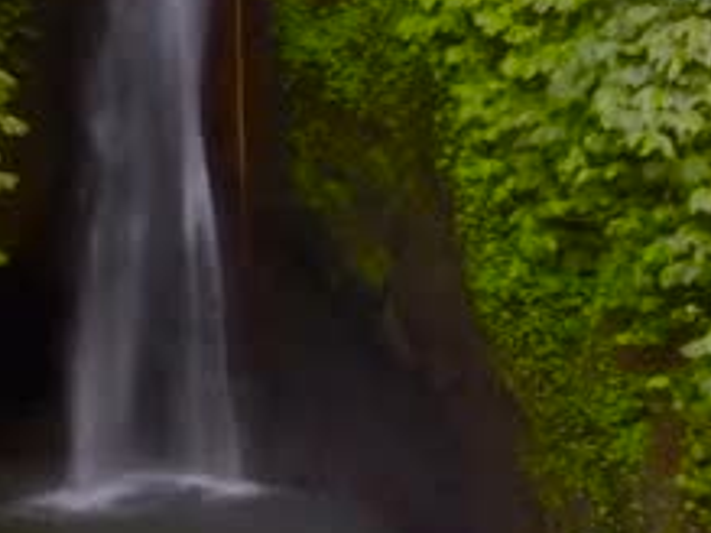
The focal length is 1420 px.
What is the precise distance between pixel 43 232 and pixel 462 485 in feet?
12.4

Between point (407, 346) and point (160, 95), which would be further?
point (160, 95)

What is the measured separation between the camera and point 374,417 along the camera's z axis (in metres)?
9.30

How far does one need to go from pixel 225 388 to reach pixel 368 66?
3.03 m

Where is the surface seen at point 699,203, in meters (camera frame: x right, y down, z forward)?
(1.35, -0.26, 5.88)

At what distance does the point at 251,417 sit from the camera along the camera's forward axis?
10321 mm

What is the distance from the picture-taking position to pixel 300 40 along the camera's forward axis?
917 centimetres

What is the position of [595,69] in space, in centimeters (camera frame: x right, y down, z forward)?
(104, -86, 638)

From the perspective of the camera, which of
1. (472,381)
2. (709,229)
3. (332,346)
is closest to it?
(709,229)

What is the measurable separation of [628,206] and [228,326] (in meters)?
4.70

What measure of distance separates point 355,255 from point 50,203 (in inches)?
104

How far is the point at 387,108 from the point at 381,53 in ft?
1.06

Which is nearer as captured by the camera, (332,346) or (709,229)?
(709,229)

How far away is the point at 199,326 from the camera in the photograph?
34.5 ft

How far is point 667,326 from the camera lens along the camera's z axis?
622 centimetres

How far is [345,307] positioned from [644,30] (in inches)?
139

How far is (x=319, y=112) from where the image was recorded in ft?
30.1

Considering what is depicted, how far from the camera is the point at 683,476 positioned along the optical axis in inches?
239

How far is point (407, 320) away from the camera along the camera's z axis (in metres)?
8.62

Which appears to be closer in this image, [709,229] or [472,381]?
[709,229]

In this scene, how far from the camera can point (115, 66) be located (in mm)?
10708

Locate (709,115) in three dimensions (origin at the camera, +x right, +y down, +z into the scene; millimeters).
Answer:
(1430, -623, 6052)

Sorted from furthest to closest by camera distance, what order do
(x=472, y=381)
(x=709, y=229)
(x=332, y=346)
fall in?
(x=332, y=346), (x=472, y=381), (x=709, y=229)
